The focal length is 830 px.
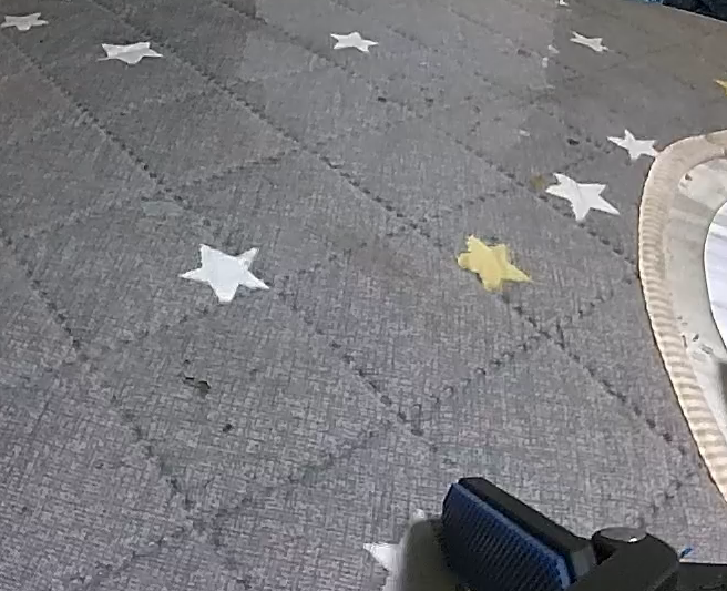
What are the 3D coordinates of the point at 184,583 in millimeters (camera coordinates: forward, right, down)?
(138, -30, 51)

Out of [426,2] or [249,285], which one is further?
[426,2]

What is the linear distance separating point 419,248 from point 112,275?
85 mm

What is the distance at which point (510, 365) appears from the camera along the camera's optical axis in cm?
19.9

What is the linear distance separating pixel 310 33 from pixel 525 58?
0.102m

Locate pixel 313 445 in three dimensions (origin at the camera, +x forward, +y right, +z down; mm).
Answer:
(169, -10, 31)

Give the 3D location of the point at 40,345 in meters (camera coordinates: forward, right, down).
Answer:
(0.179, -0.074, 0.012)

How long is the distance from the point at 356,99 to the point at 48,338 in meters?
0.169

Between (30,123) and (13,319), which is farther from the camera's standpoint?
(30,123)

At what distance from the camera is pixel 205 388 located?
0.177 metres

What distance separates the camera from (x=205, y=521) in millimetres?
149

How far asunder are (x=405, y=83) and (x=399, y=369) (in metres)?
0.169

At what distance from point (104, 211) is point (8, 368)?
2.69 inches

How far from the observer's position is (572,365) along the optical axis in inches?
7.97

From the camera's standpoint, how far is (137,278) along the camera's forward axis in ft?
0.670

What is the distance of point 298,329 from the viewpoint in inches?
7.77

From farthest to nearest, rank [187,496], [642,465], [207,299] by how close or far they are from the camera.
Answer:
[207,299]
[642,465]
[187,496]

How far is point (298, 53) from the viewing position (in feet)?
1.110

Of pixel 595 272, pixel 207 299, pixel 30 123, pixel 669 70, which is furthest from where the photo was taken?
pixel 669 70

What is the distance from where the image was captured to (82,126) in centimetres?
26.6

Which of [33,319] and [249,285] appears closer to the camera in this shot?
[33,319]

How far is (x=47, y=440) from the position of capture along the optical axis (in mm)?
157

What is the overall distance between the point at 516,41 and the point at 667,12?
0.171 m
